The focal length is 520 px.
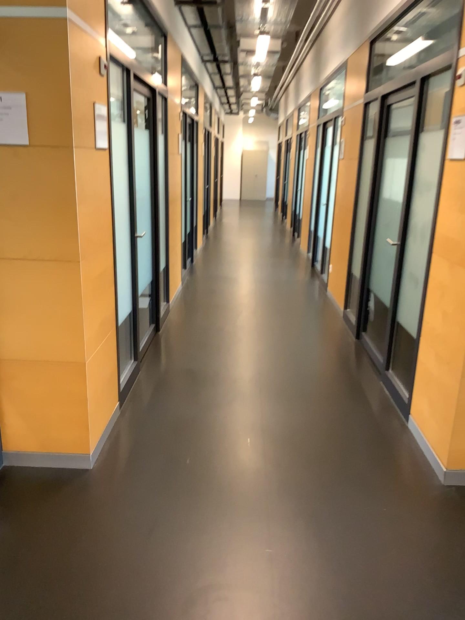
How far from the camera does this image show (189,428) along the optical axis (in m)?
3.07

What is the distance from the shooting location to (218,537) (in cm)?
219

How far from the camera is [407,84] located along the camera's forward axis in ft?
11.2

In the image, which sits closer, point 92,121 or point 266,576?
point 266,576

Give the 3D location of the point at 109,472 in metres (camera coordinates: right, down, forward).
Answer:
(-0.62, 0.86, 2.62)

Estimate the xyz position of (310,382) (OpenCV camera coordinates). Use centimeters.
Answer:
(57, 57, 373)

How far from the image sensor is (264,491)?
2504mm

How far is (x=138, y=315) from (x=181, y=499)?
1.69m

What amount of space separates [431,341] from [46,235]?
2.06 m

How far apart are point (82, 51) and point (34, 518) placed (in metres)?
2.08

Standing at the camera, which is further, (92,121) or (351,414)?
(351,414)

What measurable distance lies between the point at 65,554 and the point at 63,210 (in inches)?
56.7

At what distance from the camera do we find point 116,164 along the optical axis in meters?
3.27

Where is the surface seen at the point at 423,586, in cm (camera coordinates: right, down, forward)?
(74, 109, 198)

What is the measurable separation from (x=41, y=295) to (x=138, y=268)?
1.34 m

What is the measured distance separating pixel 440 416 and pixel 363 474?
510 millimetres

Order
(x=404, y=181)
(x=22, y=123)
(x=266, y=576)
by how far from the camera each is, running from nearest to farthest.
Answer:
(x=266, y=576) < (x=22, y=123) < (x=404, y=181)

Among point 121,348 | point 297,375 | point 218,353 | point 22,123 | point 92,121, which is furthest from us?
point 218,353

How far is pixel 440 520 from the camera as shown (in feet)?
7.72

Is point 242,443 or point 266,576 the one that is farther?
point 242,443

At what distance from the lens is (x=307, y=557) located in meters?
2.10

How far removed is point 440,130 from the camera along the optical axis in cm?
286

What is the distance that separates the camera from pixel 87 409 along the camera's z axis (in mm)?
2598
